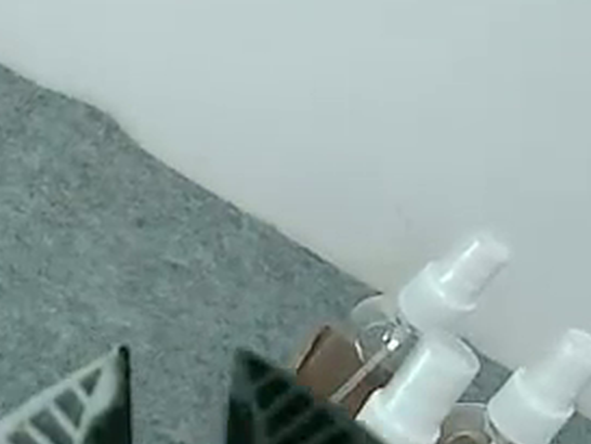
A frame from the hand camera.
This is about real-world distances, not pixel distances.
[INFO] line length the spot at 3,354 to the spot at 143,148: 7.0 inches
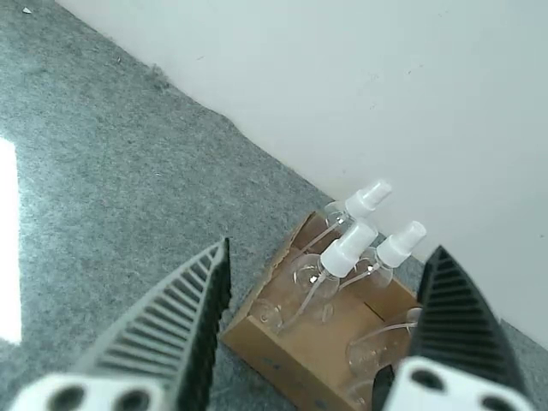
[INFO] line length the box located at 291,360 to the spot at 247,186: 9.0 inches
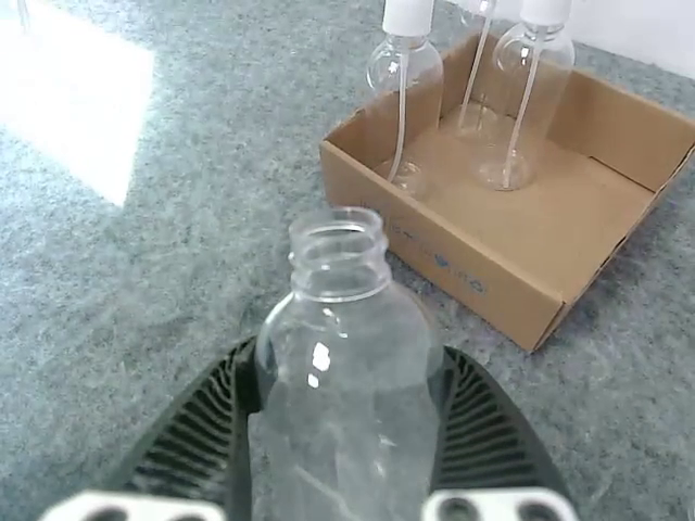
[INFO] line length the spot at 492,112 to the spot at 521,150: 1.3 inches
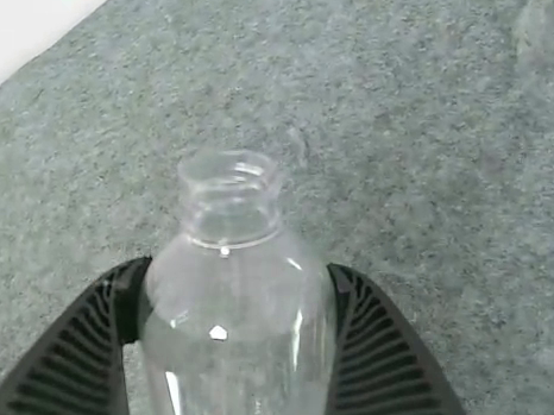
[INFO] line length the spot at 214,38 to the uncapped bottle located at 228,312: 12.7 inches
